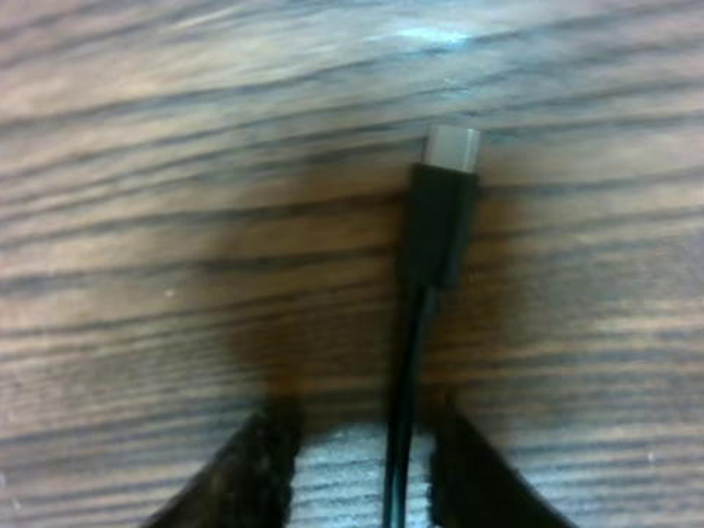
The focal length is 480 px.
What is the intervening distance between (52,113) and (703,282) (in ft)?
0.42

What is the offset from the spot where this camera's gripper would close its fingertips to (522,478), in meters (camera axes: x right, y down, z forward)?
(0.032, 0.010, 0.003)

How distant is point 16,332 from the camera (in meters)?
0.10

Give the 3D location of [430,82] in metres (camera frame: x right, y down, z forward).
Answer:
(0.014, -0.032, 0.084)

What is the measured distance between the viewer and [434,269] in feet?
0.28

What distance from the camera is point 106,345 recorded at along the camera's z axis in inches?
3.97

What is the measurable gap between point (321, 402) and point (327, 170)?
1.85 inches

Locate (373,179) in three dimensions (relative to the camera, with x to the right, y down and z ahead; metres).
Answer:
(0.004, -0.016, 0.088)

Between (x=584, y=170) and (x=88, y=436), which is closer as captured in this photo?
(x=584, y=170)

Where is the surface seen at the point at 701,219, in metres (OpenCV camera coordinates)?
(0.064, -0.008, 0.084)

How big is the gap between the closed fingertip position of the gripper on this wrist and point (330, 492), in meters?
0.02

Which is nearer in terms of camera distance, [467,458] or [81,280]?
[467,458]

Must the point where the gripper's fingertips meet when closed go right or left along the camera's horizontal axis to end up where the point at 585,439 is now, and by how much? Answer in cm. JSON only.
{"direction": "right", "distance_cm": 4.4}

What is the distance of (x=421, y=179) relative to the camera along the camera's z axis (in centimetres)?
8.4

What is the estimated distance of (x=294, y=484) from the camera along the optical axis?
103 millimetres

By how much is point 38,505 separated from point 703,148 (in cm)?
15.7

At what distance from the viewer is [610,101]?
0.266 ft

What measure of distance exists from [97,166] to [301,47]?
4.5 centimetres

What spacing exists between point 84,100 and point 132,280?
1.39 inches

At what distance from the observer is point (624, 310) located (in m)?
0.09

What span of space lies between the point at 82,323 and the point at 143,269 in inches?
0.72

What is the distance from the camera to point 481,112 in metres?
0.08

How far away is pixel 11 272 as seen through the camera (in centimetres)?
10.0

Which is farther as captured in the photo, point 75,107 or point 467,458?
point 75,107
